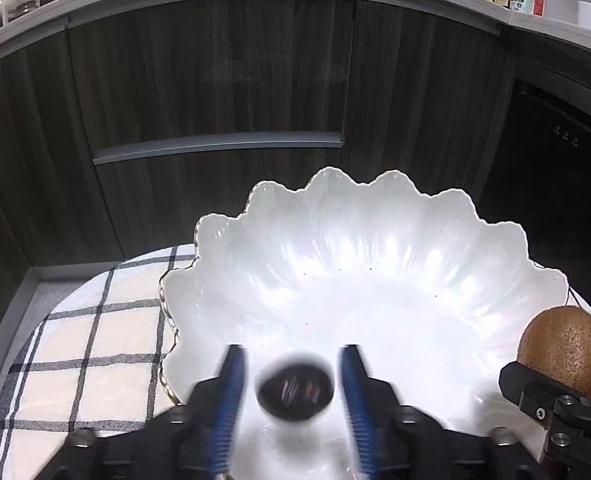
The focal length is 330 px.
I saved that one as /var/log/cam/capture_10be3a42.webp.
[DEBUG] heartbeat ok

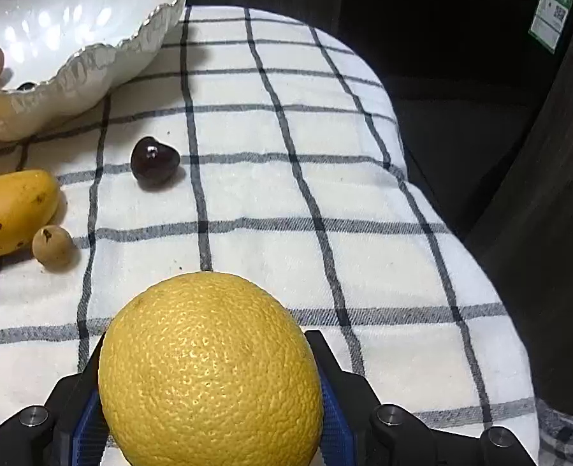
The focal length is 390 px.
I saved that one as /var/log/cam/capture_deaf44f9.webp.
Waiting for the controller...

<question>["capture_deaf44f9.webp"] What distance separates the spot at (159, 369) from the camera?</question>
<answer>7.2 centimetres</answer>
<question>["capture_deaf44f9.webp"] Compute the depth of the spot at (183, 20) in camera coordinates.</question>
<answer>35.9 centimetres</answer>
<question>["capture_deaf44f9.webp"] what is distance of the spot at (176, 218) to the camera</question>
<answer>20.6 centimetres</answer>
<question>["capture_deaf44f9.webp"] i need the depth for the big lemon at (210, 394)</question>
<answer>7.0 centimetres</answer>
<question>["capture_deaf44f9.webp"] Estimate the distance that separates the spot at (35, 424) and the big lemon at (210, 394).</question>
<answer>3.8 centimetres</answer>
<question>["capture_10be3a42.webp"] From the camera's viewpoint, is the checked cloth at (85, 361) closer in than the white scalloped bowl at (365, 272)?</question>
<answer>yes</answer>
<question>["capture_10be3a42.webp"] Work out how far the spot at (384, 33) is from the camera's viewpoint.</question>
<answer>56.1 centimetres</answer>
